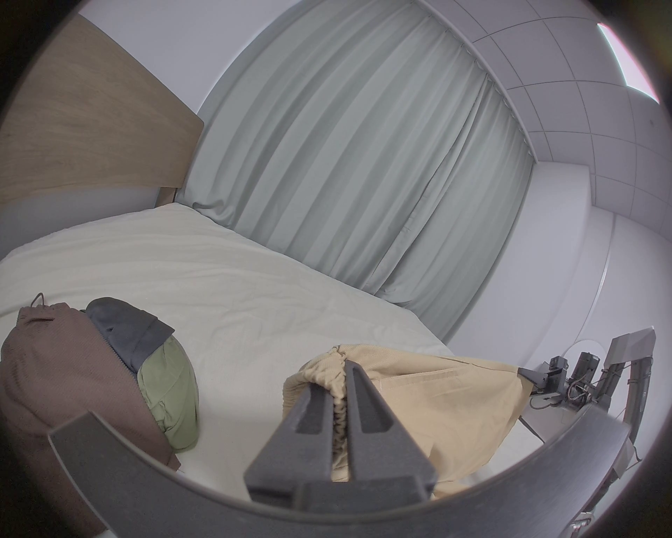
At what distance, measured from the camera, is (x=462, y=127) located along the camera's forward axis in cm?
104.3

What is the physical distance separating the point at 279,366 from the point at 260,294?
0.274 meters

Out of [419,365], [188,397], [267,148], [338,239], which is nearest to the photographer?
[419,365]

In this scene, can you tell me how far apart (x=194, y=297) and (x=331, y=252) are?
0.921 m

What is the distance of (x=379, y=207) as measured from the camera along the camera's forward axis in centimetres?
116.8

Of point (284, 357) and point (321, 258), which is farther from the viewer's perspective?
point (321, 258)

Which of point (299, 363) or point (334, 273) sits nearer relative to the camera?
point (299, 363)

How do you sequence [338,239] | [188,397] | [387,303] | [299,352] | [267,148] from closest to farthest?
[188,397], [299,352], [267,148], [338,239], [387,303]

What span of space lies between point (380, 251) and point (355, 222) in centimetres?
30.2

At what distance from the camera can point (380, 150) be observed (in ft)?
3.321

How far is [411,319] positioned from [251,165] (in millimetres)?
1488

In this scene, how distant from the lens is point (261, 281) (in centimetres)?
62.7

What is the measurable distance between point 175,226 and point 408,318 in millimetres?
1495

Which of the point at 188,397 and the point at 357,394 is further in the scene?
the point at 188,397

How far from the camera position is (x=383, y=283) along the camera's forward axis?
137.7cm

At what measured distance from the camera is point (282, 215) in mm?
1017

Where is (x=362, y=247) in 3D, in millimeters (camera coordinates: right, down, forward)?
(184, -157, 1264)

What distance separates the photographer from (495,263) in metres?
1.636

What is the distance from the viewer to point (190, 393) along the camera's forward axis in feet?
0.563

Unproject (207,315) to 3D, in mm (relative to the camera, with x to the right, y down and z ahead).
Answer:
(-283, 101, 342)

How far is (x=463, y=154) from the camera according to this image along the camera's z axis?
1.105 meters

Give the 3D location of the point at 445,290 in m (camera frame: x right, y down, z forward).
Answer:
(1.056, 0.199, 1.576)

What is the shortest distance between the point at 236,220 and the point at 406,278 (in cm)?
128.9
